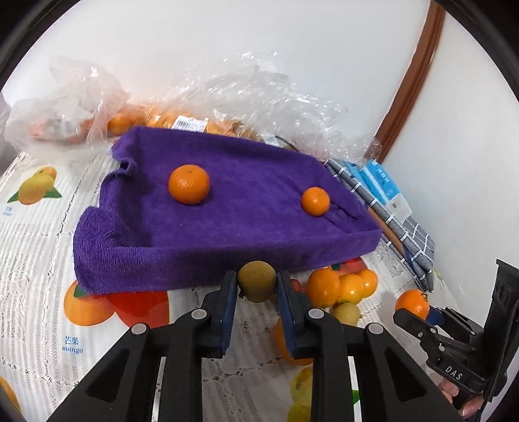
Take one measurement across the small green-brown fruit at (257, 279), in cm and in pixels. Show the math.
Physical size ≈ 2.6 cm
Edge pixels: (257, 261), (257, 303)
Size in the image = 303 - 261 = 42 px
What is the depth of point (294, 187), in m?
0.304
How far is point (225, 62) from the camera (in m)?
0.309
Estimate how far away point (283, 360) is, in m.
0.121
